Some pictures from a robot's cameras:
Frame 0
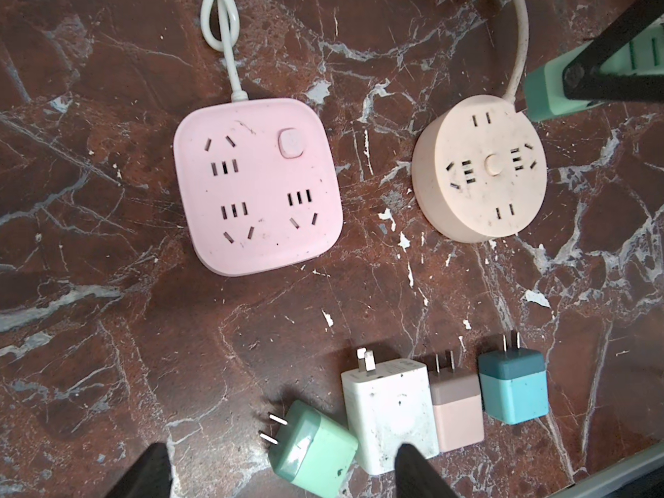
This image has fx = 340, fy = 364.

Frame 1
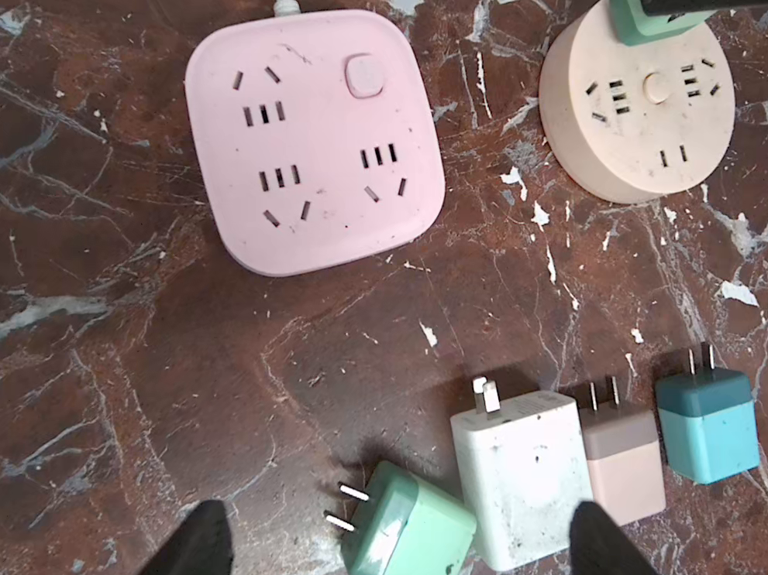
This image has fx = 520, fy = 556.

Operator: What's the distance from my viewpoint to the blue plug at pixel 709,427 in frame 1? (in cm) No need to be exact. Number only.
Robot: 26
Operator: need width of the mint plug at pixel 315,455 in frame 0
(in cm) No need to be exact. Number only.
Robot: 5
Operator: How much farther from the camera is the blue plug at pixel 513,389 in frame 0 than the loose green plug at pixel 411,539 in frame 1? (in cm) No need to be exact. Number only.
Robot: 4
